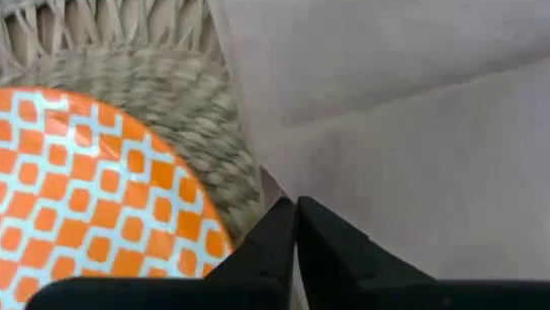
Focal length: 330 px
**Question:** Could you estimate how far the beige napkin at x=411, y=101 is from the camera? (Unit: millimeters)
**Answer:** 157 mm

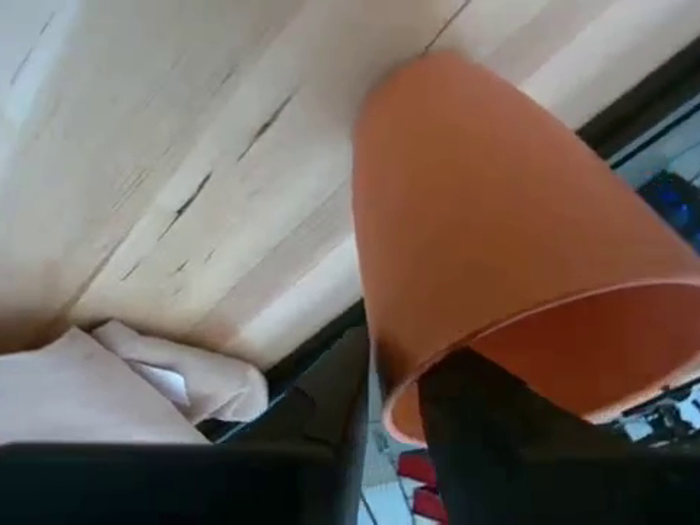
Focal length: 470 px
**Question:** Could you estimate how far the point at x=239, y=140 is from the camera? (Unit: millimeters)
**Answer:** 159 mm

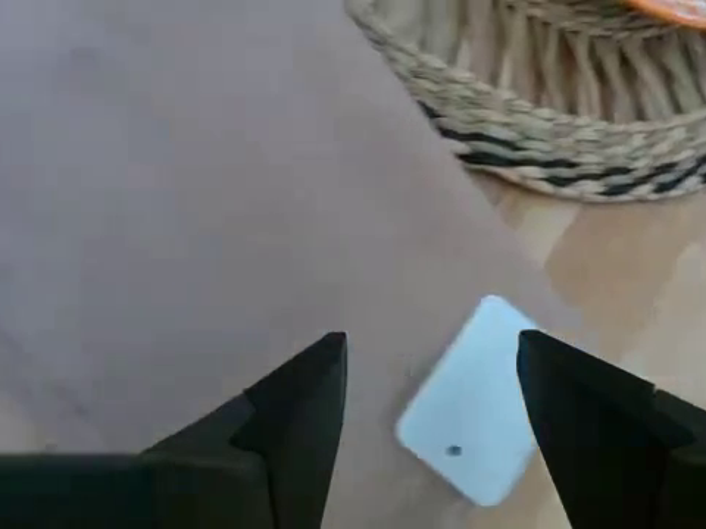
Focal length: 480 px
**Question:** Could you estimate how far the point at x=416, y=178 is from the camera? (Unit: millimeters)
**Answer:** 144 mm

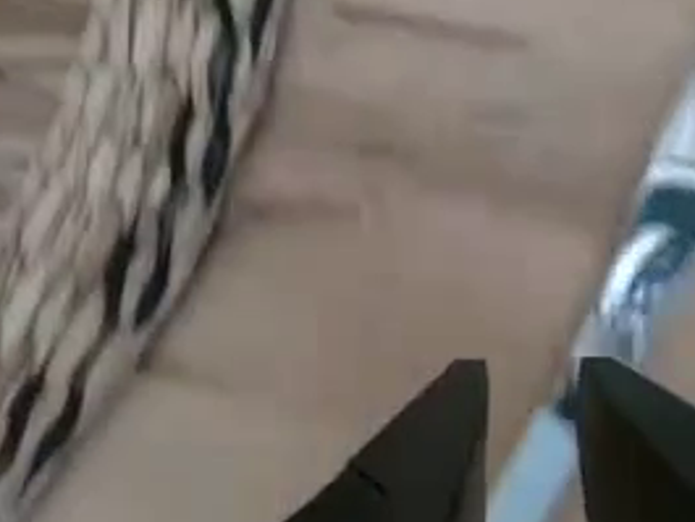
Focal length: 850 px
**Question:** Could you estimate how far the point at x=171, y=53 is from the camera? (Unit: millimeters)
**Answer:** 141 mm

